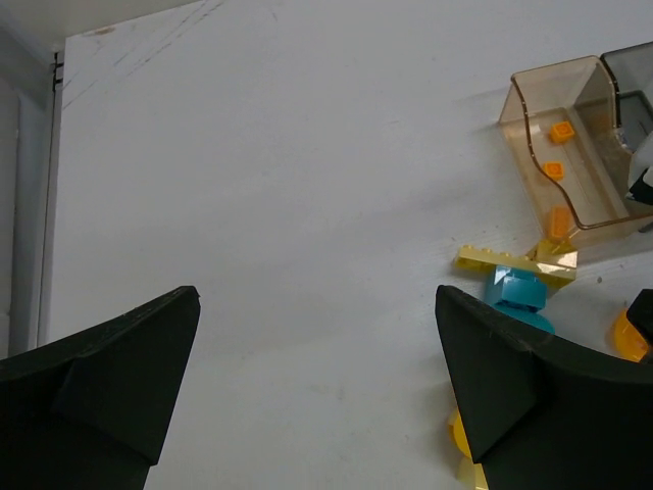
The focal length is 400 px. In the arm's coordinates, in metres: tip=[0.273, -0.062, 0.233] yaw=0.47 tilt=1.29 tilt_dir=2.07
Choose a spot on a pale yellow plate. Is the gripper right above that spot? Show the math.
Pale yellow plate: at (500, 260)
Going straight down, the gripper lands at: (355, 365)
Error right in the image: about 0.128 m
Error up in the image: about 0.078 m
Image right, in the arm's axes = (cos(yaw), sin(yaw)) = (cos(0.47), sin(0.47)) = (0.892, 0.453)
Image up, in the arm's axes = (-sin(yaw), cos(yaw)) = (-0.453, 0.892)
Move = error right * image right + error up * image up = 0.128 * (0.892, 0.453) + 0.078 * (-0.453, 0.892) = (0.079, 0.128) m
New position = tip + move = (0.273, -0.062) + (0.079, 0.128) = (0.352, 0.066) m
Distance to move = sqrt(0.079^2 + 0.128^2) = 0.150 m
Lined up (within 0.02 m)? 0.150 >= 0.02, so no
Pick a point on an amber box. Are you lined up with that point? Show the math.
Amber box: at (541, 112)
Going straight down, the gripper lands at: (355, 365)
Error right in the image: about 0.205 m
Error up in the image: about 0.249 m
Image right, in the arm's axes = (cos(yaw), sin(yaw)) = (cos(0.47), sin(0.47)) = (0.892, 0.453)
Image up, in the arm's axes = (-sin(yaw), cos(yaw)) = (-0.453, 0.892)
Move = error right * image right + error up * image up = 0.205 * (0.892, 0.453) + 0.249 * (-0.453, 0.892) = (0.070, 0.315) m
New position = tip + move = (0.273, -0.062) + (0.070, 0.315) = (0.343, 0.253) m
Distance to move = sqrt(0.070^2 + 0.315^2) = 0.323 m
Lined up (within 0.02 m)? 0.323 >= 0.02, so no
